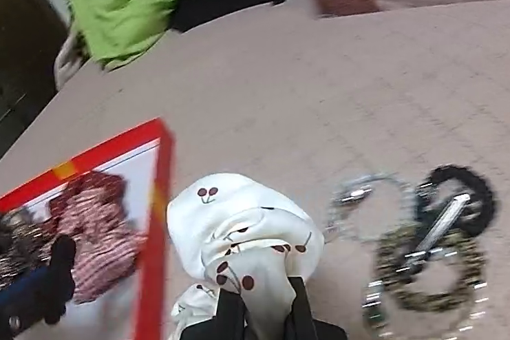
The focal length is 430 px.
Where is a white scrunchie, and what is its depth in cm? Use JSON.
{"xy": [240, 237], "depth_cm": 12.7}
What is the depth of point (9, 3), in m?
0.976
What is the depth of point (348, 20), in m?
0.501
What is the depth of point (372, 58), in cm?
40.5
